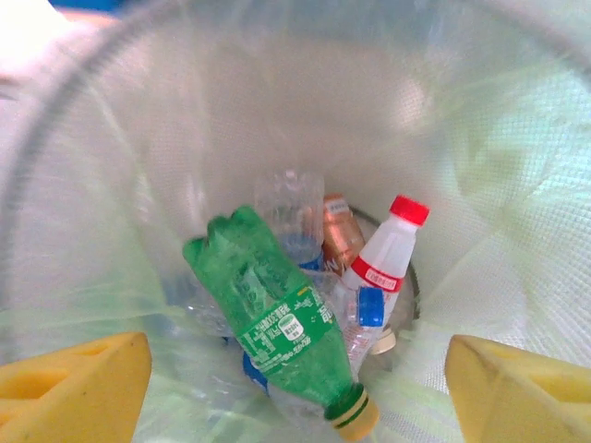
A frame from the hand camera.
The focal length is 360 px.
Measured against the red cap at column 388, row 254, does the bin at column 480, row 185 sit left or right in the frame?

Right

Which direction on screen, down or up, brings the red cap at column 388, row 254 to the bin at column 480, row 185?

Up

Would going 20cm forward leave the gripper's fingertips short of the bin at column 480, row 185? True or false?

False

